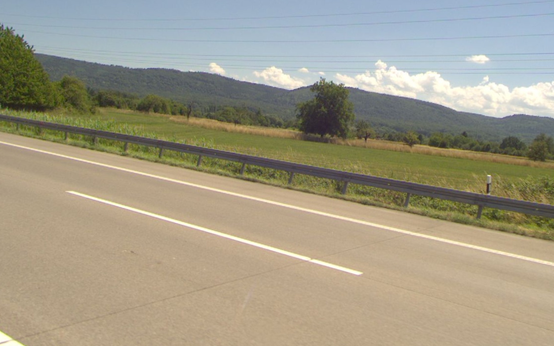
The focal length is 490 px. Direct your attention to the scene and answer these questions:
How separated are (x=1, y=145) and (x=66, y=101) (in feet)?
196

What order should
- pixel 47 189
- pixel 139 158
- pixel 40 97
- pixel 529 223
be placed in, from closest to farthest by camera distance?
1. pixel 47 189
2. pixel 529 223
3. pixel 139 158
4. pixel 40 97

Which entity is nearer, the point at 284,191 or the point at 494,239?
the point at 494,239

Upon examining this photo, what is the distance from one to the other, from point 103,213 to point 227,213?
2241 mm

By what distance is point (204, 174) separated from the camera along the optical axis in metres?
16.0

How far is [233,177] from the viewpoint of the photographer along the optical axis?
631 inches

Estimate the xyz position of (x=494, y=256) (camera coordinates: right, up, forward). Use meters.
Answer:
(3.64, -1.35, 8.01)

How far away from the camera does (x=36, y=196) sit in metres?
8.39

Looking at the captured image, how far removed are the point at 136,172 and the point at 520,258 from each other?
10.2 m

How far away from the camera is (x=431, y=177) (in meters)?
36.2

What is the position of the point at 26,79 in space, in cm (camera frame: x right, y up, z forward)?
(-2771, 1009, 5581)

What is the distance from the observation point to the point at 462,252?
8.08 m

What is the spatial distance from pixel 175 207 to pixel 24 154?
8314mm

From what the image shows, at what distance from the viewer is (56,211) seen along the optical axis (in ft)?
24.1

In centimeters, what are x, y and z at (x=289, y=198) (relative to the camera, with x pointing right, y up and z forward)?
(32, -62, 1246)

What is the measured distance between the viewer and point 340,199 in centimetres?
1372

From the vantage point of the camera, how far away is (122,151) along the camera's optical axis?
798 inches

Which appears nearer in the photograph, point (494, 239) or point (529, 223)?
point (494, 239)

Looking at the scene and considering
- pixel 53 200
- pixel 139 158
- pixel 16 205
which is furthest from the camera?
pixel 139 158

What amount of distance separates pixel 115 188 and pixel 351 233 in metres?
5.06

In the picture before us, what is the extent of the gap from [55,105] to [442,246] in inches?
2584

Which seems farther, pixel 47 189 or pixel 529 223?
pixel 529 223

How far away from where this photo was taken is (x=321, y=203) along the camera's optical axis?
1249cm
